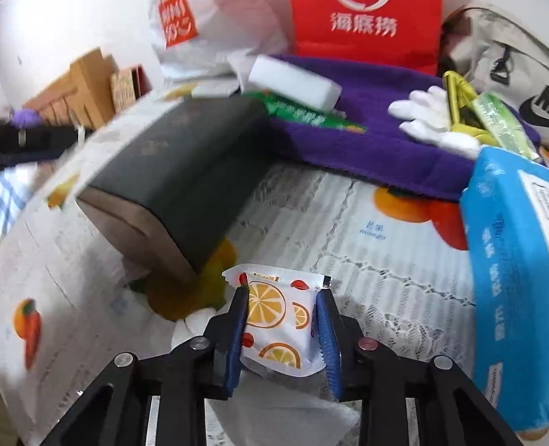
Q1. If I'm looking through this camera, how far away is the surface at (453, 329), in centimetres?
A1. 10.6 centimeters

Q2. Camera distance of the surface at (95, 204), in centimetres?
A2. 11.2 centimeters

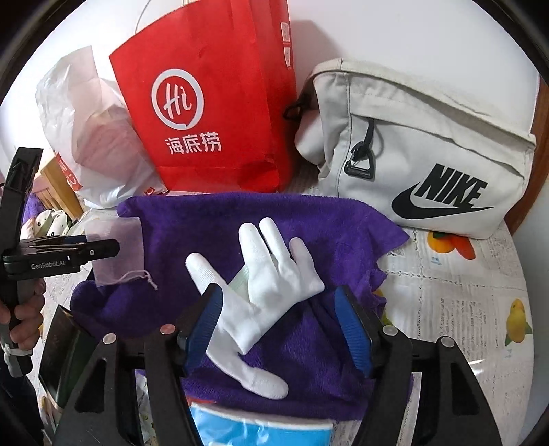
Q3. If I'm looking through this camera, how far away is the surface at (270, 397), in centimetres?
A3. 11.5 centimeters

Q4. Camera distance of the surface at (170, 93), in centimetres?
A4. 18.9 centimeters

